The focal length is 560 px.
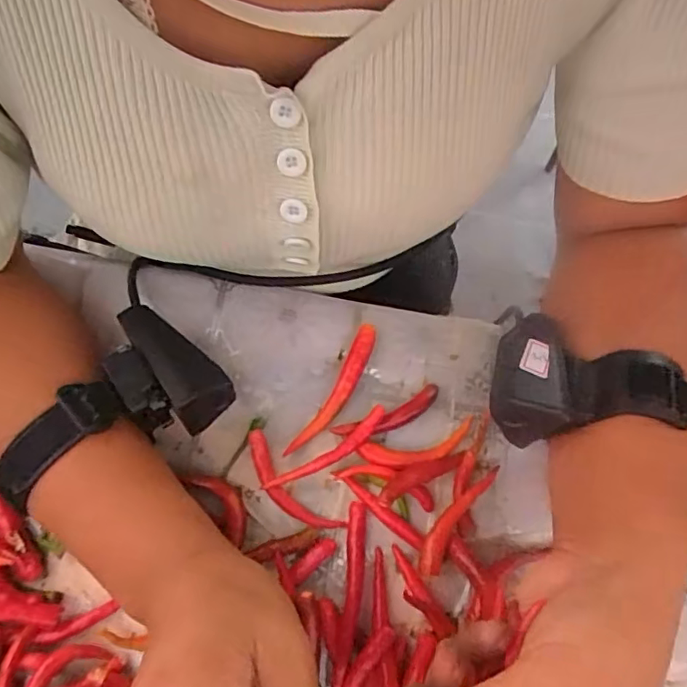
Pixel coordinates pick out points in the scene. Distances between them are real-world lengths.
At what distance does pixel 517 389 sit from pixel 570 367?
3.8 cm

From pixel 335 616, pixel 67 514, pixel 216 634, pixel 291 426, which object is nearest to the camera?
pixel 216 634

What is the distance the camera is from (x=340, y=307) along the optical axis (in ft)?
1.127

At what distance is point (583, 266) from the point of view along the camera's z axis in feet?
1.091

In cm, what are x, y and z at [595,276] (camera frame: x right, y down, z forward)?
(14.5, -3.8, 32.1)

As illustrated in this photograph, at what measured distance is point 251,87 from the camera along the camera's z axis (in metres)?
0.214

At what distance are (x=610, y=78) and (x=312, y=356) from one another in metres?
0.206

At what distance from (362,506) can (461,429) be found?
0.073m

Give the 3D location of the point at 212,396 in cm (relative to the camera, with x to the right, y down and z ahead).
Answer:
(-6.5, 2.6, 27.7)

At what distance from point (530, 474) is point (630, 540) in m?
0.092

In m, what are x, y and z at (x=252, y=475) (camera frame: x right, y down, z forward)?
(-0.051, 0.074, 0.313)

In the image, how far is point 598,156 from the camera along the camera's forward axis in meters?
0.281

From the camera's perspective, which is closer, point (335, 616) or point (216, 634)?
point (216, 634)

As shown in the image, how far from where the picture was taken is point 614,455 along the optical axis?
25.3 centimetres

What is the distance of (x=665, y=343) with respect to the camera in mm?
281

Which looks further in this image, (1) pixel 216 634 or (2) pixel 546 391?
(2) pixel 546 391

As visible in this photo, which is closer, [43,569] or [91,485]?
[91,485]

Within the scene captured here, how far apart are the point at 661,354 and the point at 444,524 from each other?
0.457 feet

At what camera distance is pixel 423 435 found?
327 mm

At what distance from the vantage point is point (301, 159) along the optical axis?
238 millimetres

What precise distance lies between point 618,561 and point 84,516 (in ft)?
0.730

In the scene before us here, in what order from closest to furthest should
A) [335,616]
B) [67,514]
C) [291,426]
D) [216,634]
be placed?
[216,634] → [67,514] → [335,616] → [291,426]

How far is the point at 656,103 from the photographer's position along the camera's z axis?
0.837ft
